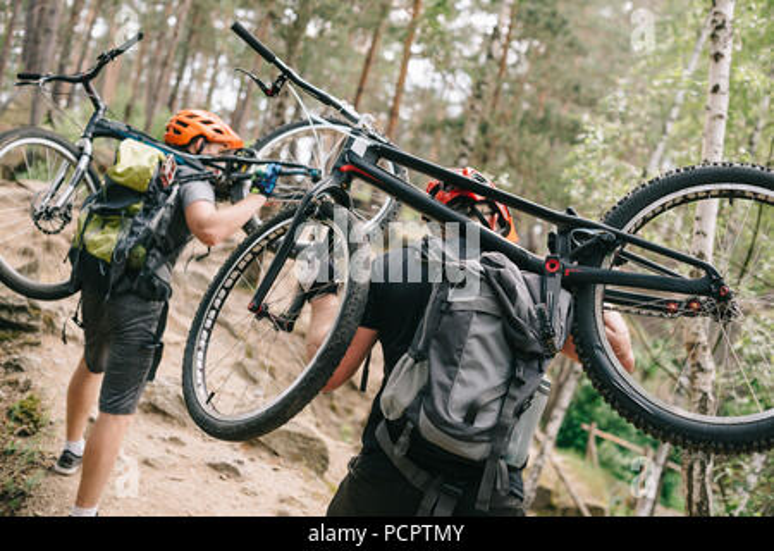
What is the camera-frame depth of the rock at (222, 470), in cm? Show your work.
Edges: (208, 461), (241, 477)
Actual size across the line of sight ≈ 30.8 cm
Size in pixels = √((241 − 208)² + (477 − 461)²) = 37 px
Focal length ≈ 570 px
Depth = focal length × actual size ÷ size in pixels = 570 × 30.8 ÷ 37 = 474.5 cm
